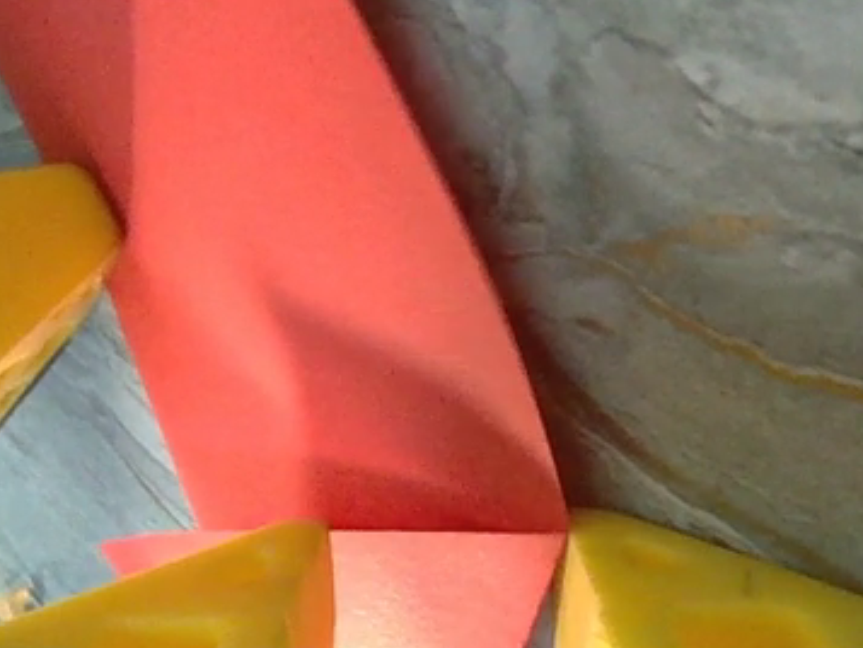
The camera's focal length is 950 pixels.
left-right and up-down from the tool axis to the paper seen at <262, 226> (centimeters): 2 left; 2 up
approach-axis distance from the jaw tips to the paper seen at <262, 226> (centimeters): 3
